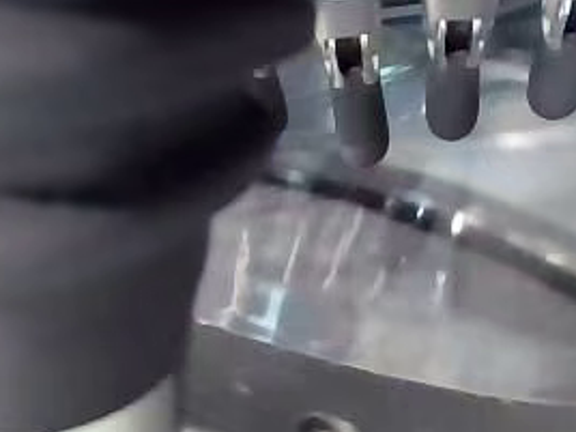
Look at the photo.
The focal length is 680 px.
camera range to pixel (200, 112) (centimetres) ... 6
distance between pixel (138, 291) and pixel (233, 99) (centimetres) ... 2
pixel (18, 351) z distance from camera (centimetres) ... 6
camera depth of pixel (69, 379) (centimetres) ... 7
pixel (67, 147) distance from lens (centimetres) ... 6
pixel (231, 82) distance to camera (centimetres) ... 6
